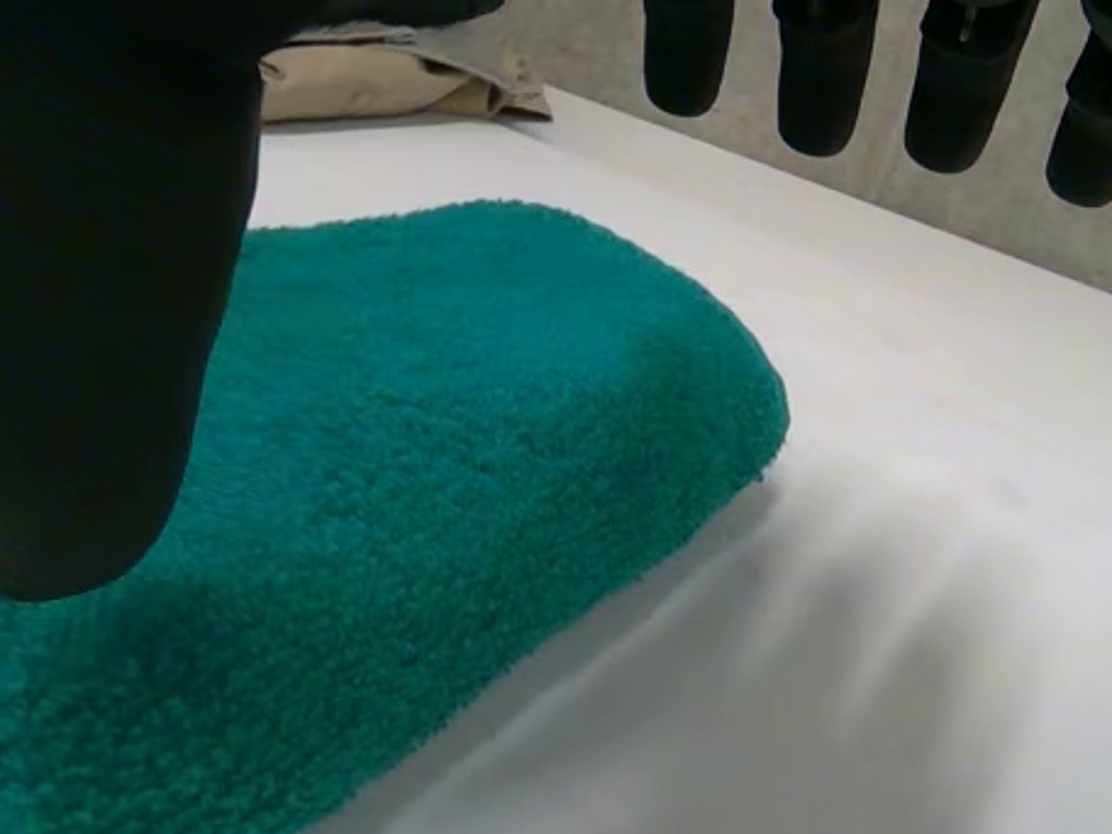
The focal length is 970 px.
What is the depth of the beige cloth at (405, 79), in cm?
51.4
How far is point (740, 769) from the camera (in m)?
0.19
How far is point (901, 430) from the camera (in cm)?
33.3
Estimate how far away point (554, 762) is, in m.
0.18
